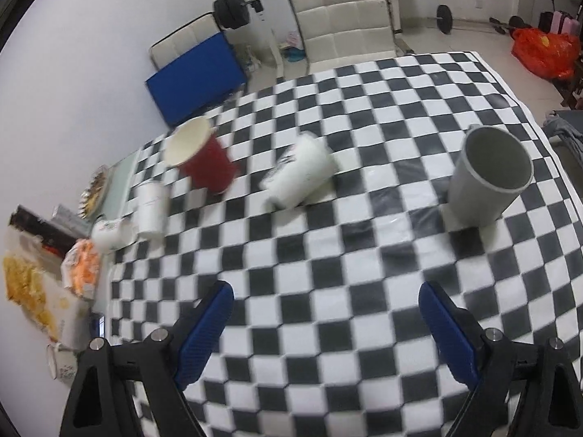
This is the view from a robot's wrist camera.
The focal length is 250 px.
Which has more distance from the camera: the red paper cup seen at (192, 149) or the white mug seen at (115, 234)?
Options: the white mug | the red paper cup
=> the white mug
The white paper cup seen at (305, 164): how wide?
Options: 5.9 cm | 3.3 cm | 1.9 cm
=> 5.9 cm
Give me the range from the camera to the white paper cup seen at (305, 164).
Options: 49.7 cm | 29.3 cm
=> 29.3 cm
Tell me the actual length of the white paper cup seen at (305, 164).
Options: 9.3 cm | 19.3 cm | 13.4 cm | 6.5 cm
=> 9.3 cm
